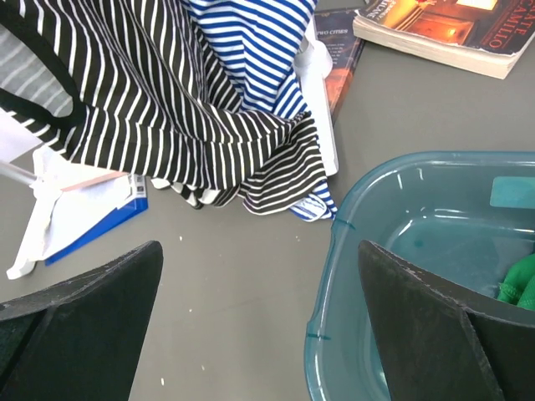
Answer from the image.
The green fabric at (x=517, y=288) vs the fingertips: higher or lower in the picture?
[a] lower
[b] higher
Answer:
a
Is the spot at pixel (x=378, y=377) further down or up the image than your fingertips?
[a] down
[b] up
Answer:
a
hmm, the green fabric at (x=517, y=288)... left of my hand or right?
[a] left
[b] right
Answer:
b
